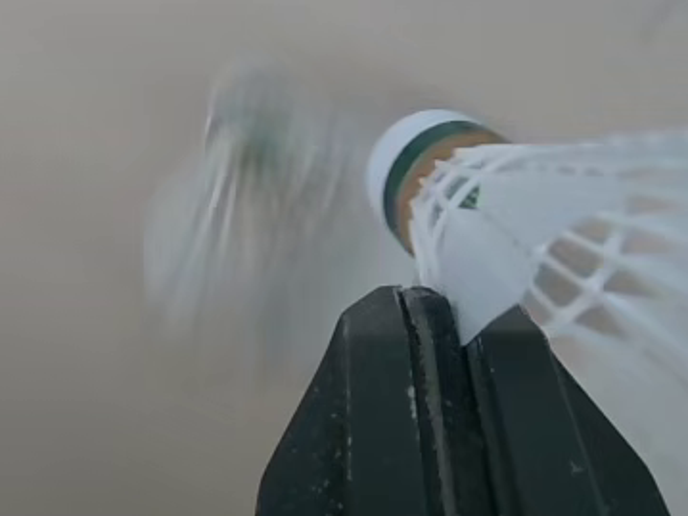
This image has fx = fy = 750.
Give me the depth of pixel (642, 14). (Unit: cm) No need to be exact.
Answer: About 24 cm from the camera.
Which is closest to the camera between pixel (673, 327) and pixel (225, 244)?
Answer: Pretty sure it's pixel (673, 327).
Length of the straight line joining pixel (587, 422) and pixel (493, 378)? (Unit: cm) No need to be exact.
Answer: Around 1 cm, point to point.
